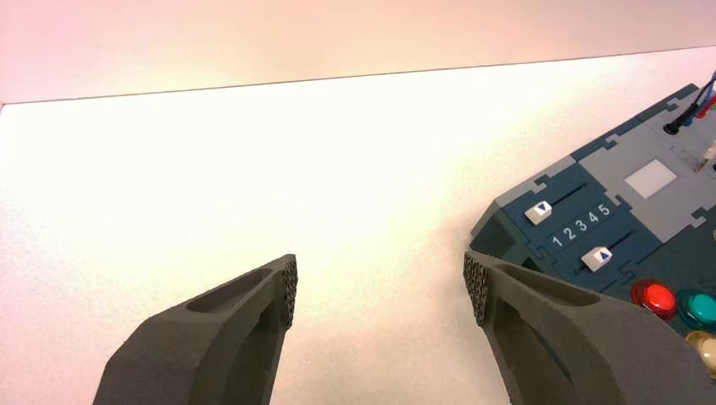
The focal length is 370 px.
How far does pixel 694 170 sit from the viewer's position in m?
0.350

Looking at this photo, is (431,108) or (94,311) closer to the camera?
(94,311)

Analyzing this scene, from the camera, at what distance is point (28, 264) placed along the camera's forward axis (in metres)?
0.367

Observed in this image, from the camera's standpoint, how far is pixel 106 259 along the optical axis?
1.220 feet

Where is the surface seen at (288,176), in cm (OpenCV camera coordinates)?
(-8.0, -3.4, 42.7)

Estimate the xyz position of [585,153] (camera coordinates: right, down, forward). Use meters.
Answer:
(0.224, -0.052, 0.357)

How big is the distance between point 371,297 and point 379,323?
0.026 m

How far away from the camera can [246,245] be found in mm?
384

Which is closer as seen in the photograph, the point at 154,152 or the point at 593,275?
the point at 593,275

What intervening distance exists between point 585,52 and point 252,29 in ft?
1.611

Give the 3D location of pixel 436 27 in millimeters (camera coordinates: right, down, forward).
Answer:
(108, -242, 492)

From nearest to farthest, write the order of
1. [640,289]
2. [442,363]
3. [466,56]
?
1. [640,289]
2. [442,363]
3. [466,56]

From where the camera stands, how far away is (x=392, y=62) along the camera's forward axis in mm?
513

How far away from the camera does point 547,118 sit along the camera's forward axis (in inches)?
19.10

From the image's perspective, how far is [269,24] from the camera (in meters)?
0.458

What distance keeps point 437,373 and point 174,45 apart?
0.485 meters

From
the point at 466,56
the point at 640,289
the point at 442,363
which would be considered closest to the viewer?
the point at 640,289

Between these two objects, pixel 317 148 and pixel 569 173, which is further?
pixel 317 148

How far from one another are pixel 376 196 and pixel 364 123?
108 mm

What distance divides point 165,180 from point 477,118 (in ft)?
1.287

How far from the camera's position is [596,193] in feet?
1.097

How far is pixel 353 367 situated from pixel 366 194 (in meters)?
0.183

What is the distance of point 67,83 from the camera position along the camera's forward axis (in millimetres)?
463
